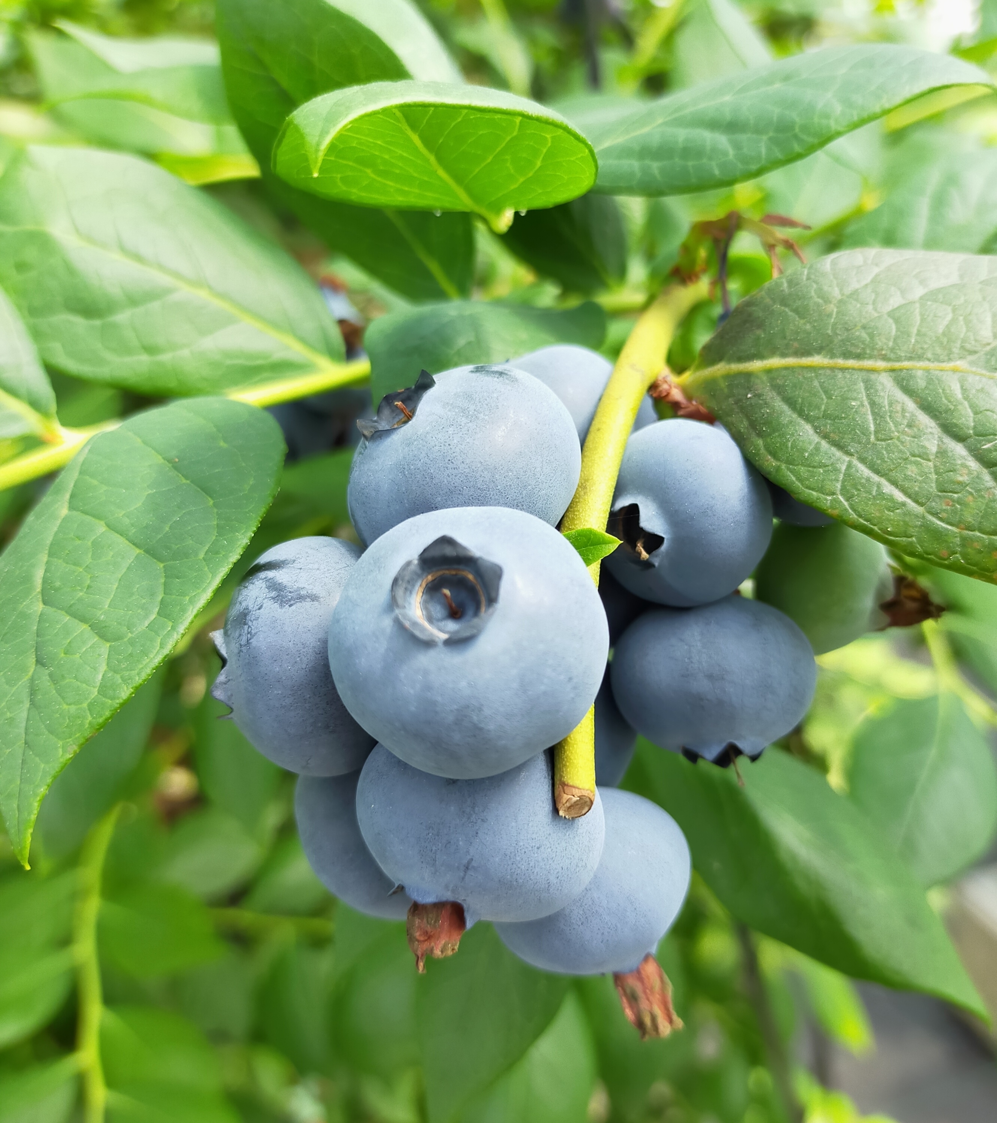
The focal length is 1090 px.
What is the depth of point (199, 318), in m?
0.11
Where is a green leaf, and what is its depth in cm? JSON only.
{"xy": [806, 869], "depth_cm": 10.6}
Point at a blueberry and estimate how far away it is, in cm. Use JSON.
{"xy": [468, 639], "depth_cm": 6.1}
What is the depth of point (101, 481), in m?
0.09
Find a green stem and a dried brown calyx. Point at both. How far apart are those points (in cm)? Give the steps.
Green stem: pixel (603, 487), depth ≈ 7.6 cm
Dried brown calyx: pixel (648, 999), depth ≈ 8.2 cm
Difference in the image plane ≈ 3.8 cm
Depth difference = 8.2 - 7.6 = 0.6 cm
Total distance = √(difference in the image plane² + depth difference²) = √(3.8² + 0.6²) = 3.8 cm
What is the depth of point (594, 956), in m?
0.08
